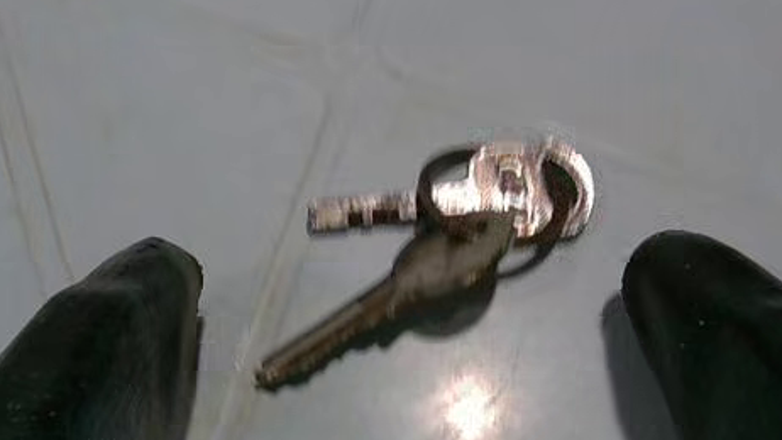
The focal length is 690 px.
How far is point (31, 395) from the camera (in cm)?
6.3
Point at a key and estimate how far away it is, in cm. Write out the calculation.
Location: (439, 264)
Edges: (264, 359), (511, 225)
Size in pixels = √((511 − 264)² + (359 − 225)²) = 281 px
Real size ≈ 4.7 cm
Depth = focal length × real size ÷ size in pixels = 690 × 4.7 ÷ 281 = 11.5 cm
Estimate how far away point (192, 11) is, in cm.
15.5
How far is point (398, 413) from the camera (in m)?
0.105
